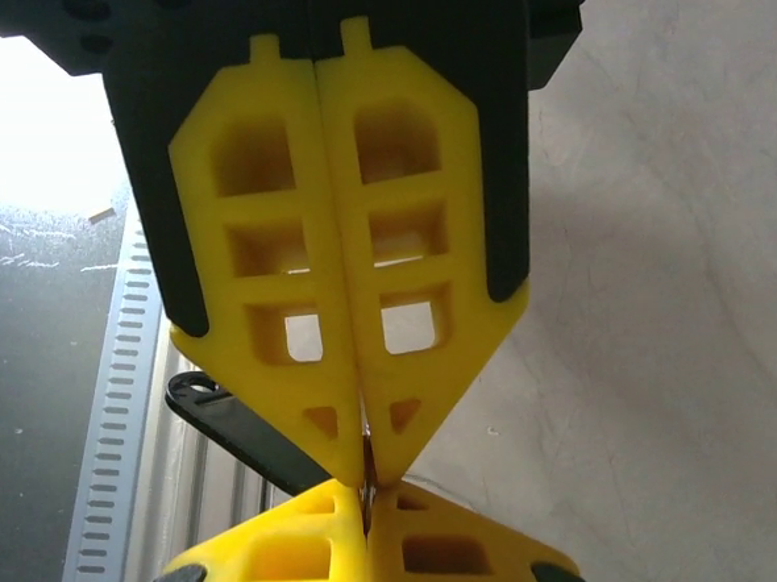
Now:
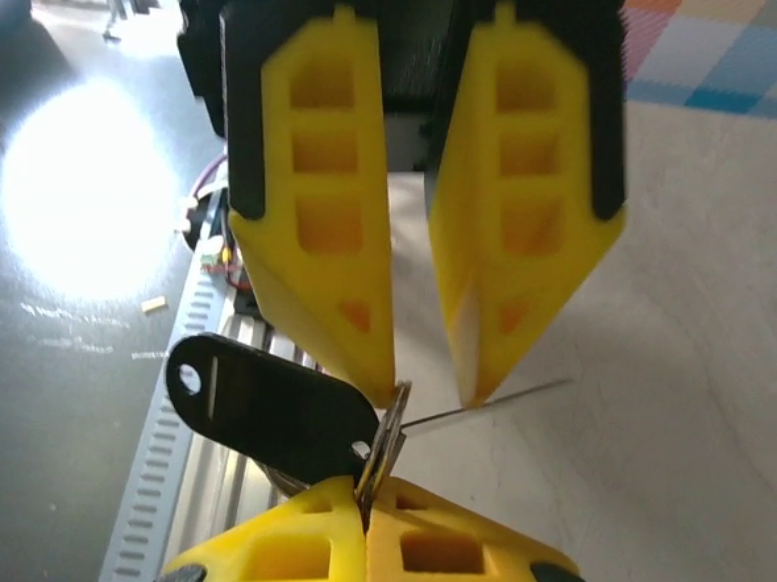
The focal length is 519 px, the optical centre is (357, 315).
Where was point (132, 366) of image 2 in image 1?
[83, 281]
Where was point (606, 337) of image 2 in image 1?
[599, 218]
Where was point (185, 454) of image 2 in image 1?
[149, 370]
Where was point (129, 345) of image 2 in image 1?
[77, 259]
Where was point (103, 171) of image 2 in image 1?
[20, 56]
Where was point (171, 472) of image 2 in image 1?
[137, 387]
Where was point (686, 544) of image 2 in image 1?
[670, 429]
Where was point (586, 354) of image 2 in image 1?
[576, 238]
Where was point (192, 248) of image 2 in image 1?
hidden
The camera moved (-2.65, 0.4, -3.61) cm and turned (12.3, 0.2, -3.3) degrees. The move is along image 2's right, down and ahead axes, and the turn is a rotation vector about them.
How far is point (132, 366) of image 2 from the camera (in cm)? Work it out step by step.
Same point in image 1: (83, 281)
Lens distortion: small
Corrected for the turn = (83, 281) rotated by (-12.3, -0.2, 3.3) degrees = (78, 377)
Parallax in x = 78 - 132 = -54 px
Pixels from centre = 78 - 357 = -279 px
Depth = (focal length * move right - pixels from centre * move ahead) / parallax = (519 * (-2.65) - (-279) * (-3.61)) / (-54) = (-1375.35 - 1007.19) / (-54) = -2382.54 / (-54) = 44.1 cm
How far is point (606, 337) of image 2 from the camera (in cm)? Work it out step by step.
Same point in image 1: (599, 218)
Lens distortion: small
Corrected for the turn = (599, 218) rotated by (-12.3, -0.2, 3.3) degrees = (595, 344)
Parallax in x = 595 - 606 = -11 px
Pixels from centre = 595 - 357 = 238 px
Depth = (focal length * move right - pixels from centre * move ahead) / parallax = (519 * (-2.65) - 238 * (-3.61)) / (-11) = (-1375.35 - (-859.18)) / (-11) = -516.17 / (-11) = 46.9 cm
